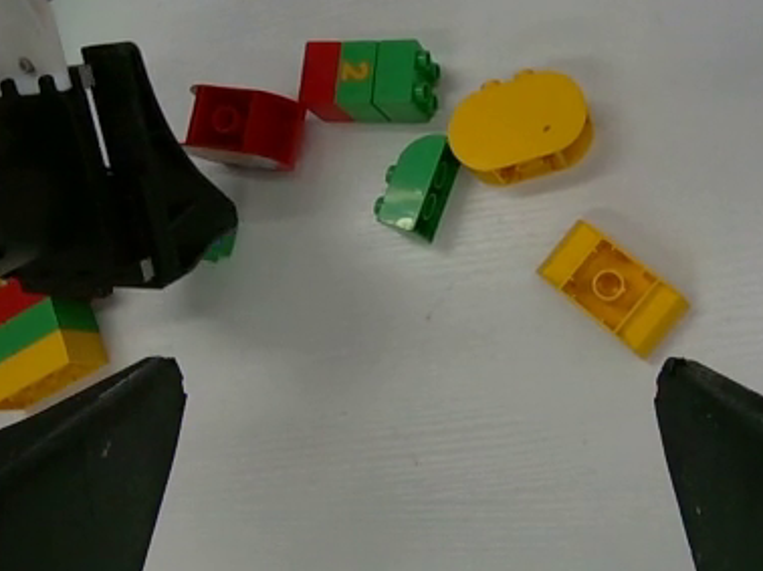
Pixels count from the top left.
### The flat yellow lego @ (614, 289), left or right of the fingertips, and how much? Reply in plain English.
Just about 8.6 cm to the right.

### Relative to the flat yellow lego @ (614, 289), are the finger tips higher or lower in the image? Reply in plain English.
The finger tips are lower in the image.

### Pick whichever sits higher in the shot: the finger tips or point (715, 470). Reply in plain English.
In the shot, the finger tips appear higher than point (715, 470).

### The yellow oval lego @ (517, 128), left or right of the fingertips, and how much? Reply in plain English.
Just about 4.4 cm to the right.

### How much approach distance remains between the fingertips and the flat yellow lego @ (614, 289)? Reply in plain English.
The flat yellow lego @ (614, 289) is 14.0 cm ahead.

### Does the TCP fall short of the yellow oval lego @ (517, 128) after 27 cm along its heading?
No.

